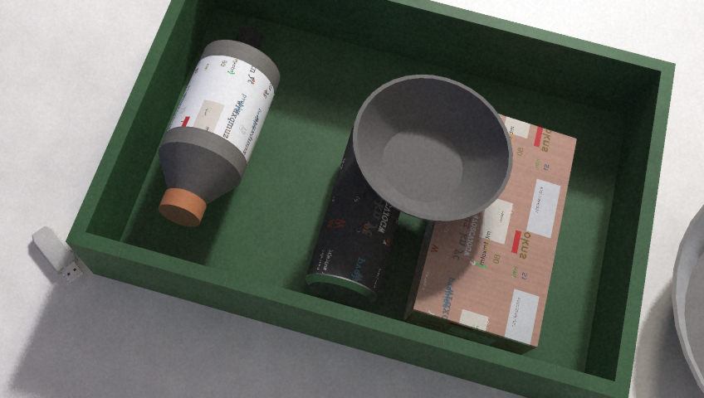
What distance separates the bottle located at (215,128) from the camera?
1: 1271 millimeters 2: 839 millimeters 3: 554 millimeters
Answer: 3
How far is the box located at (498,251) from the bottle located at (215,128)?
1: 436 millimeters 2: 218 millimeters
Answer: 2
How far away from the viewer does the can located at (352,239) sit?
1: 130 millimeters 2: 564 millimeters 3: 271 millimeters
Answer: 2
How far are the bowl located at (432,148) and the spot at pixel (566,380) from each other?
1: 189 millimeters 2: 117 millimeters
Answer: 1
